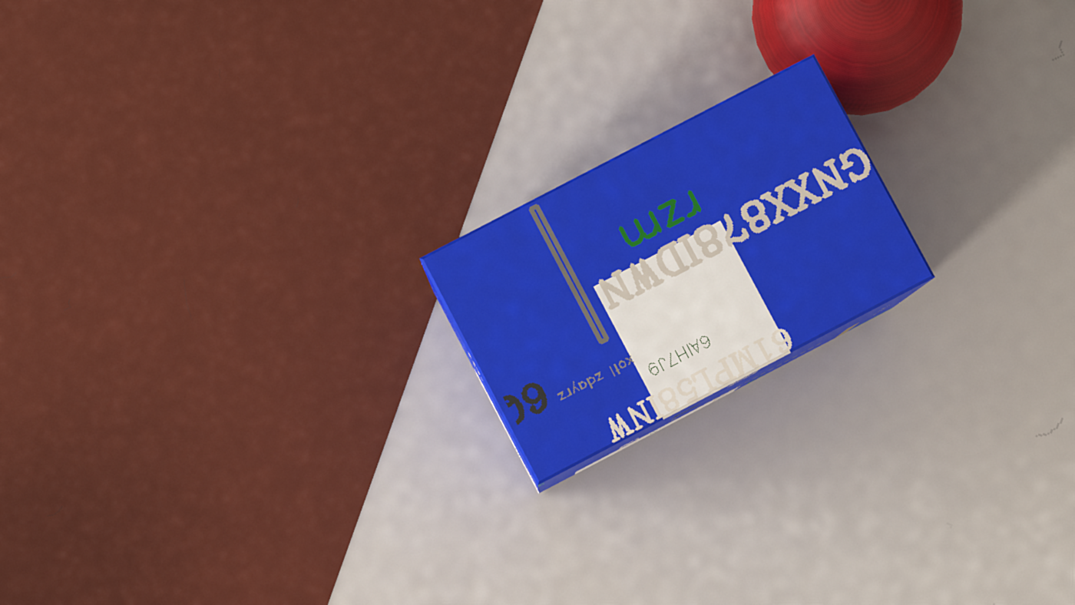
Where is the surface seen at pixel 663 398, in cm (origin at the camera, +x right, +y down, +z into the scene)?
(3.4, 2.6, 66.9)

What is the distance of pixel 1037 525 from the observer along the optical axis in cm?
75.1

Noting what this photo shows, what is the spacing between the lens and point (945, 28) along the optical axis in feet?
2.36

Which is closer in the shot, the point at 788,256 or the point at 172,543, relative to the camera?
the point at 788,256

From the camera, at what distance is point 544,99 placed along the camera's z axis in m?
0.77

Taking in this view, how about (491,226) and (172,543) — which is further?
(172,543)

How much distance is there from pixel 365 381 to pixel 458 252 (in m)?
0.10

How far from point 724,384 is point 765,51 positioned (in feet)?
0.39

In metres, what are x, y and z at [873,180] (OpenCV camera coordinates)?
(0.092, -0.034, 0.675)

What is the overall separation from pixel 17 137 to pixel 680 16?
0.689ft

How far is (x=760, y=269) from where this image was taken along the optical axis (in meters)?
0.67

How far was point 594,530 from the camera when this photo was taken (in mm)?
751

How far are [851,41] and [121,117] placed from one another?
8.95 inches

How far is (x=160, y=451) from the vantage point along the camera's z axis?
754 mm

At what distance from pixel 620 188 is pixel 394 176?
0.11 metres

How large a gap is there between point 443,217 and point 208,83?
85mm

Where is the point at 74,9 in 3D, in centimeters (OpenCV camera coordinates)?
(-14.5, -9.2, 76.8)

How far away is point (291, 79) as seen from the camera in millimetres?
766

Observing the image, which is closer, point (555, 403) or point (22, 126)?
point (555, 403)

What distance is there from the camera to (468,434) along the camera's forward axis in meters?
0.75

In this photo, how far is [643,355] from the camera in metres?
0.67
